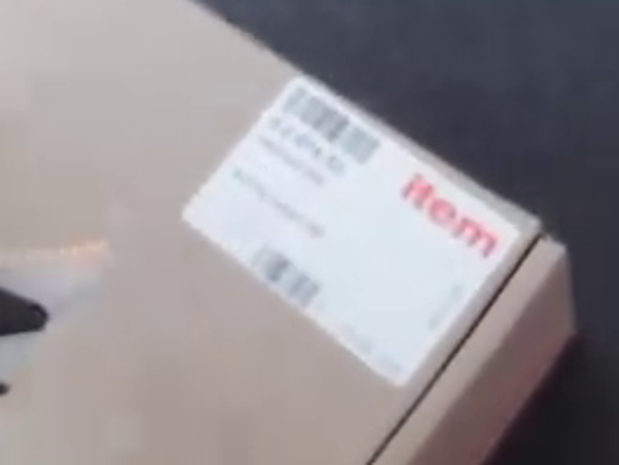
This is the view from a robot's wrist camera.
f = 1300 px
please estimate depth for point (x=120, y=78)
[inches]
12.4 in
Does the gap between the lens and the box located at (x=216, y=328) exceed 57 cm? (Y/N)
N
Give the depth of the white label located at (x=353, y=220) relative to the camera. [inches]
11.5 in
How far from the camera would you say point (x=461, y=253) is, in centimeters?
28.4 cm
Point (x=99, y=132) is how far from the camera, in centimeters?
31.3 cm
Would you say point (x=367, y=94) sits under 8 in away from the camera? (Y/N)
N
